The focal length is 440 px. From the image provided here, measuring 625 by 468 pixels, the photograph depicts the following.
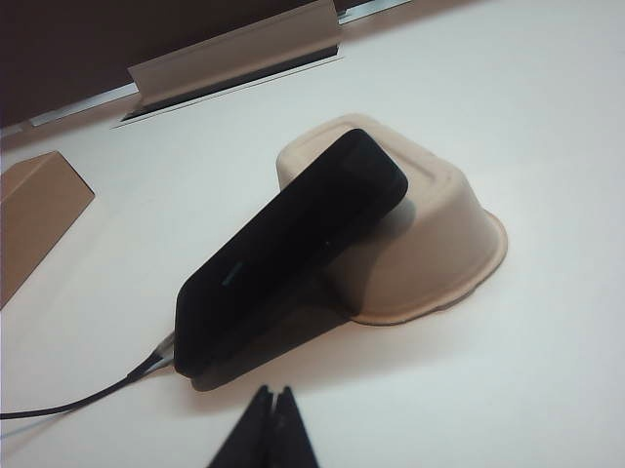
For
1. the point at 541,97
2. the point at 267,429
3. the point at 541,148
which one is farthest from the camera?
the point at 541,97

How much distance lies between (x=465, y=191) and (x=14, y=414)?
31.4 cm

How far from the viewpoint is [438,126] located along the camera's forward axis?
1.259ft

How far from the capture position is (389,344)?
0.771 feet

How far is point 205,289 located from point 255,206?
0.420ft

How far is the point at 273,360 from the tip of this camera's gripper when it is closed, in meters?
0.163

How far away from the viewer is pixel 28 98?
877 mm

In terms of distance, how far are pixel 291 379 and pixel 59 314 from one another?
0.236 m

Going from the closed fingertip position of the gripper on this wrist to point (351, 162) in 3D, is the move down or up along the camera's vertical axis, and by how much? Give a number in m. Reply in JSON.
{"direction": "up", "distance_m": 0.076}

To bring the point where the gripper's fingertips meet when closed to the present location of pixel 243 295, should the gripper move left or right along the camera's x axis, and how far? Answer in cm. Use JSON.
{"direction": "left", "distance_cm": 3.2}

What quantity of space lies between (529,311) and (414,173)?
0.309 feet

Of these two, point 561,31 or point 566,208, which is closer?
point 566,208

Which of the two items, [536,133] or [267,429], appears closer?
[267,429]

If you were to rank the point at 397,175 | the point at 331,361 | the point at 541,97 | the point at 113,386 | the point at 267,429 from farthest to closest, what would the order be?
the point at 541,97
the point at 113,386
the point at 331,361
the point at 397,175
the point at 267,429

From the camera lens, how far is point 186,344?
257mm

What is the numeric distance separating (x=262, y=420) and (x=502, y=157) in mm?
291

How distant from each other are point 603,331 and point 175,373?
0.231 metres

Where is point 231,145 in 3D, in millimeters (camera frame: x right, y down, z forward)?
(-99, -100, 509)

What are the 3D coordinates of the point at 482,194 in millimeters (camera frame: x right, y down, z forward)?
(111, -26, 299)

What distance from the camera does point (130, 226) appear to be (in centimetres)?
44.4

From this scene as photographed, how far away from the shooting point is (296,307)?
0.279 m

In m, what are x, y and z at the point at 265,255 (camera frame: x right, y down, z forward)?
(-0.030, 0.013, 0.250)

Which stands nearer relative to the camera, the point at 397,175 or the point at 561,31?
the point at 397,175

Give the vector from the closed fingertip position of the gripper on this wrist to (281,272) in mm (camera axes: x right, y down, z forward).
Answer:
(-10, -16, 136)

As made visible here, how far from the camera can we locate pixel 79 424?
268 millimetres

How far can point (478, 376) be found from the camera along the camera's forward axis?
8.09 inches

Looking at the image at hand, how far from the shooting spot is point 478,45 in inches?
18.97
